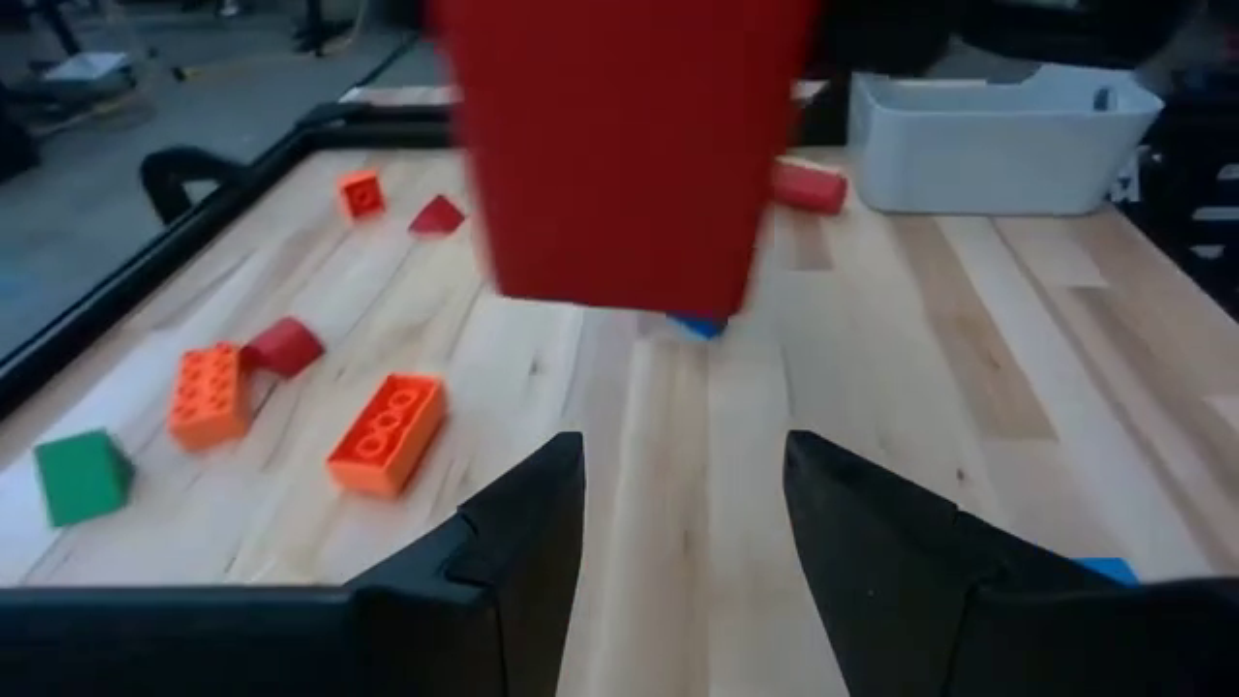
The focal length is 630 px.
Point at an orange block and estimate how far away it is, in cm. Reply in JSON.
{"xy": [372, 463], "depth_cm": 29.8}
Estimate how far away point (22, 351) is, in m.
0.378
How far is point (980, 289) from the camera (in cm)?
41.5
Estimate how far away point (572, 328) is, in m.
0.400
